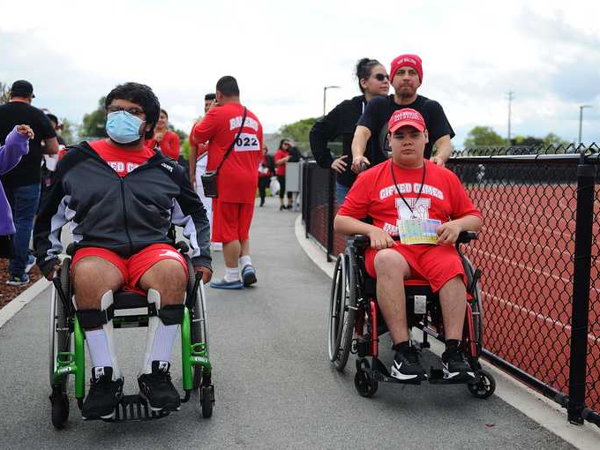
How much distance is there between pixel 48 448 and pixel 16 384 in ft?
3.48

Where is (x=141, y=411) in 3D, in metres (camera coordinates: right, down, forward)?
(-0.76, 0.90, 3.56)

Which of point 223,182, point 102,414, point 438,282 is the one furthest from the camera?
point 223,182

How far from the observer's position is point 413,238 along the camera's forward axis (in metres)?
4.21

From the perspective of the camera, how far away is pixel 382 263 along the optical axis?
13.2 ft

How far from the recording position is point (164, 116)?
10296 millimetres

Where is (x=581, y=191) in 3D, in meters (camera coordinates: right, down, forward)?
(1.35, -0.16, 3.65)

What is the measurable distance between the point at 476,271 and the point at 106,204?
1.98 meters

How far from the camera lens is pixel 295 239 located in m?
12.6

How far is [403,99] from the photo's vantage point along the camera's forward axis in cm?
529

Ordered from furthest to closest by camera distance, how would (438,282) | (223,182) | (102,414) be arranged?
1. (223,182)
2. (438,282)
3. (102,414)

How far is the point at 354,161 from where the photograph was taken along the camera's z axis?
4938mm

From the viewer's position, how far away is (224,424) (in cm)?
373

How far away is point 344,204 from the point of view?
4508 mm

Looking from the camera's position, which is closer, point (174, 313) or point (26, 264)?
point (174, 313)

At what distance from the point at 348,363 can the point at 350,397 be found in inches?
28.5

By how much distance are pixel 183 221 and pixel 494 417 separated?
192 centimetres

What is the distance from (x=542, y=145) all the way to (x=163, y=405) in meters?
2.63

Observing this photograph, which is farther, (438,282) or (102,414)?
(438,282)

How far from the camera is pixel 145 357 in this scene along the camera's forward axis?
3590 mm

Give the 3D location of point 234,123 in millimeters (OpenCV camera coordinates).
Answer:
(-658, -1020, 7444)

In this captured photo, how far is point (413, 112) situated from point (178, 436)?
2.31 meters
